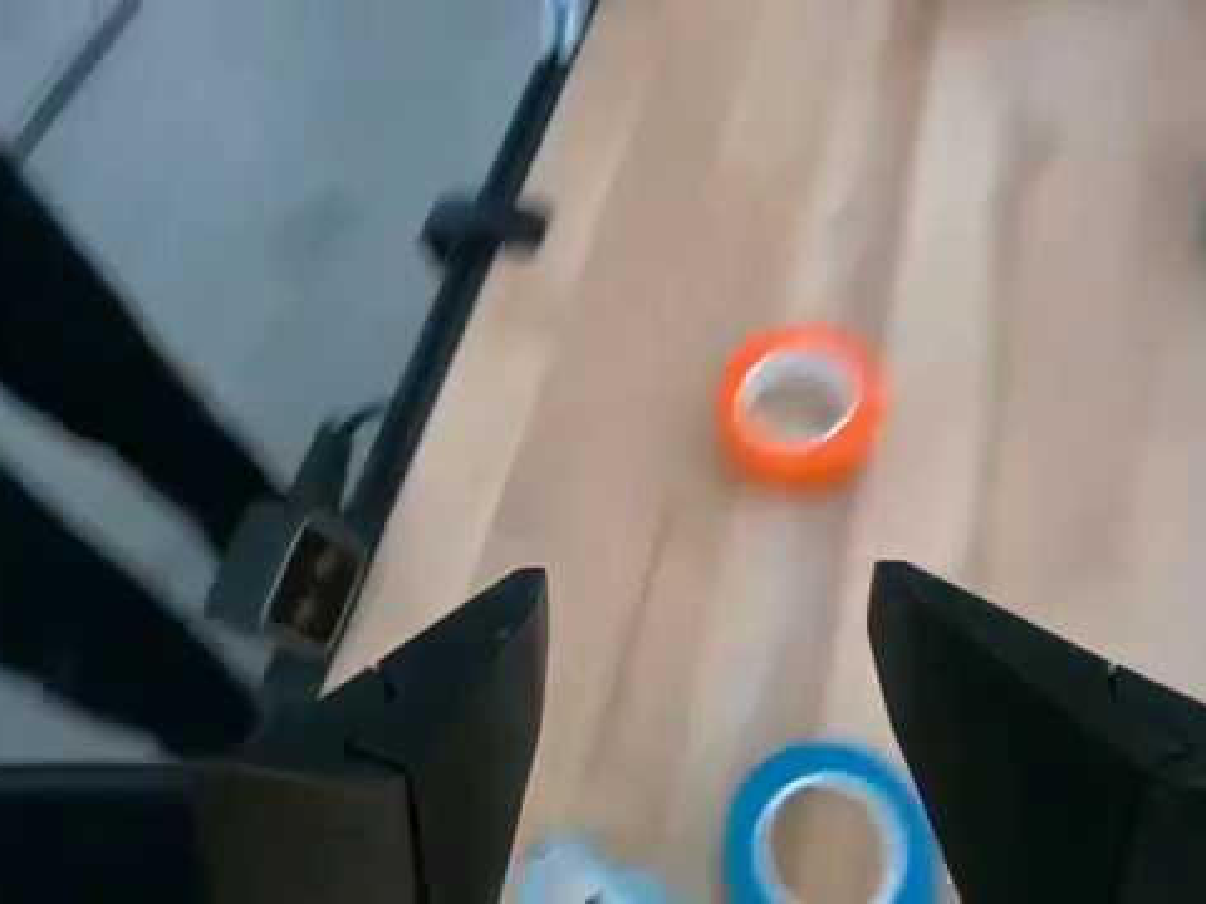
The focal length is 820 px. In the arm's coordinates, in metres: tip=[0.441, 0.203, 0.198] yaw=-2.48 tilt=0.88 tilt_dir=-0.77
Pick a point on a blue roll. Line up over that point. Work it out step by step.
Blue roll: pixel (830, 829)
Going straight down, the gripper lands at: (754, 776)
Error right in the image ~ 0.022 m
Error up in the image ~ -0.014 m
Image right, in the arm's axes = (cos(yaw), sin(yaw)) = (cos(-2.48), sin(-2.48)) = (-0.789, -0.614)
Image up, in the arm's axes = (-sin(yaw), cos(yaw)) = (0.614, -0.789)
Move = error right * image right + error up * image up = 0.022 * (-0.789, -0.614) + (-0.014) * (0.614, -0.789) = (-0.026, -0.002) m
New position = tip + move = (0.441, 0.203) + (-0.026, -0.002) = (0.415, 0.201) m
Distance to move = sqrt((-0.026)**2 + (-0.002)**2) = 0.026 m
Lined up before the move (within 0.02 m)? 0.026 >= 0.02, so no
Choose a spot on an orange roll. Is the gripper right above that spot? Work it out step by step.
Orange roll: pixel (800, 400)
Going straight down, the gripper lands at: (754, 776)
Error right in the image ~ 0.027 m
Error up in the image ~ 0.135 m
Image right, in the arm's axes = (cos(yaw), sin(yaw)) = (cos(-2.48), sin(-2.48)) = (-0.789, -0.614)
Image up, in the arm's axes = (-sin(yaw), cos(yaw)) = (0.614, -0.789)
Move = error right * image right + error up * image up = 0.027 * (-0.789, -0.614) + 0.135 * (0.614, -0.789) = (0.062, -0.123) m
New position = tip + move = (0.441, 0.203) + (0.062, -0.123) = (0.503, 0.080) m
Distance to move = sqrt(0.062**2 + (-0.123)**2) = 0.138 m
Lined up (within 0.02 m)? 0.138 >= 0.02, so no
